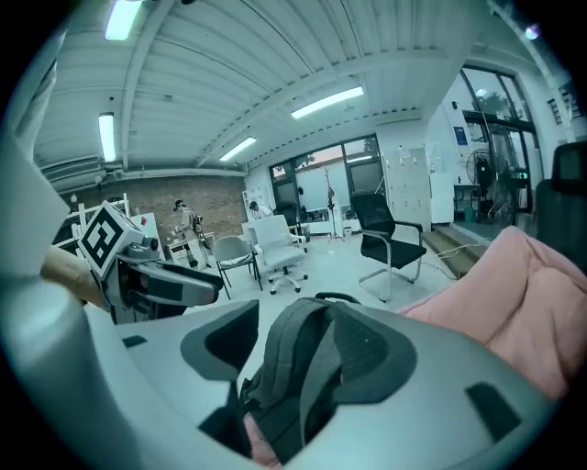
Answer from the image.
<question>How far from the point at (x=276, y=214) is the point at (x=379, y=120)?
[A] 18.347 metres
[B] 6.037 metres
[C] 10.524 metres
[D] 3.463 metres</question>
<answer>[D] 3.463 metres</answer>
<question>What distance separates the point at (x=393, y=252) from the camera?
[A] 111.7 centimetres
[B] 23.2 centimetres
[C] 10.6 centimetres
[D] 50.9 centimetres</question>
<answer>[A] 111.7 centimetres</answer>
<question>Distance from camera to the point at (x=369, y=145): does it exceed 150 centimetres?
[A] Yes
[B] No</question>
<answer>[A] Yes</answer>
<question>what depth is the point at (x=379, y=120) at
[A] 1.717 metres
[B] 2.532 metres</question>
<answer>[B] 2.532 metres</answer>
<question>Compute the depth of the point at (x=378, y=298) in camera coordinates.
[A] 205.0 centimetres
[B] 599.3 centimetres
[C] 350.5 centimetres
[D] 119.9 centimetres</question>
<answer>[D] 119.9 centimetres</answer>
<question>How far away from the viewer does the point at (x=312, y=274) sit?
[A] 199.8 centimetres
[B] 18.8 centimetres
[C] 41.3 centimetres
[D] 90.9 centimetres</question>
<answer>[A] 199.8 centimetres</answer>
